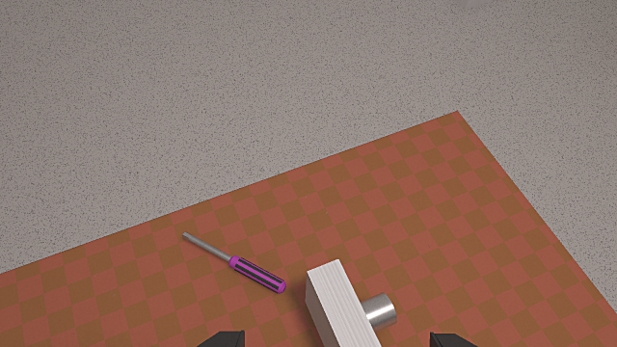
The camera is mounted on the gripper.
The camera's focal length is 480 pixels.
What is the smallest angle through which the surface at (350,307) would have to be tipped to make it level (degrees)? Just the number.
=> 0
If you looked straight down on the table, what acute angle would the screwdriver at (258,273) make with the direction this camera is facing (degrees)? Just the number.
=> 64
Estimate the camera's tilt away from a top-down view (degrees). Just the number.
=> 33
